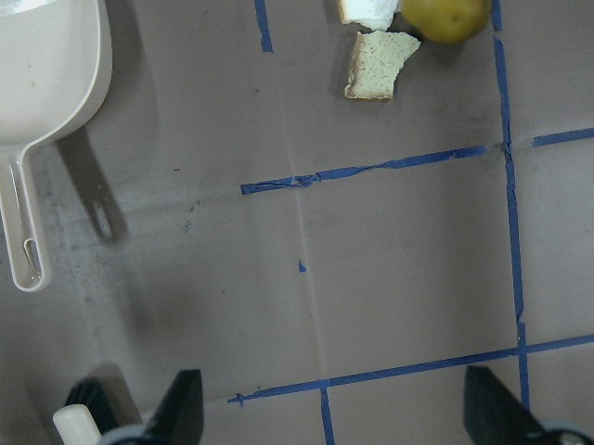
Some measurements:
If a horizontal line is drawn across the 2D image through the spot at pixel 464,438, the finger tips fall above it.
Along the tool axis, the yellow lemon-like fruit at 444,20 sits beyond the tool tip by 26.3 cm.
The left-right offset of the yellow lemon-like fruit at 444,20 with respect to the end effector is 12.1 cm to the right.
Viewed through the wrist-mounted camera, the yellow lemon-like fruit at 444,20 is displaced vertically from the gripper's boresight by 21.6 cm up.
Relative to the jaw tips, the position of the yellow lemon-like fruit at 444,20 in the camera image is higher.
